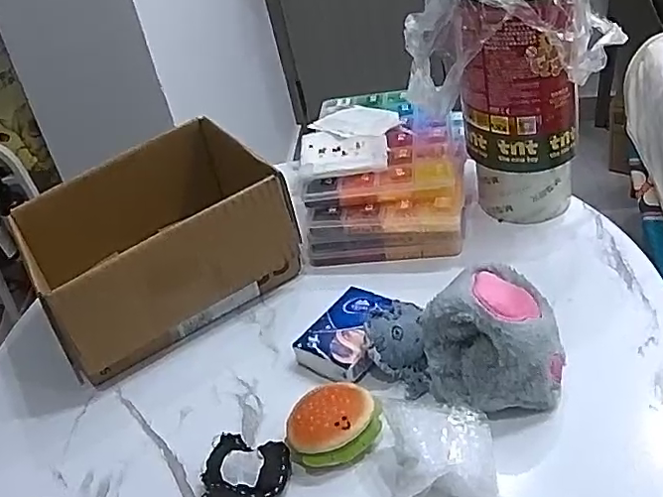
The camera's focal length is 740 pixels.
**Question:** Select the object that is smaller in real life: the cardboard box at [178, 231] or the grey fuzzy paw plush at [491, 339].
**Answer:** The grey fuzzy paw plush

**Question:** With the cardboard box at [178, 231] as the goal, is the required motion of the grey fuzzy paw plush at [491, 339] to the left or to the right in the image?
**Answer:** Left

**Question:** To get to the cardboard box at [178, 231], must the small grey plush at [392, 330] move right or left in the picture?
**Answer:** Left

**Question:** The grey fuzzy paw plush at [491, 339] doesn't move. Which direction in the frame, up or down, does the cardboard box at [178, 231] have to travel to reach it?
**Answer:** Down

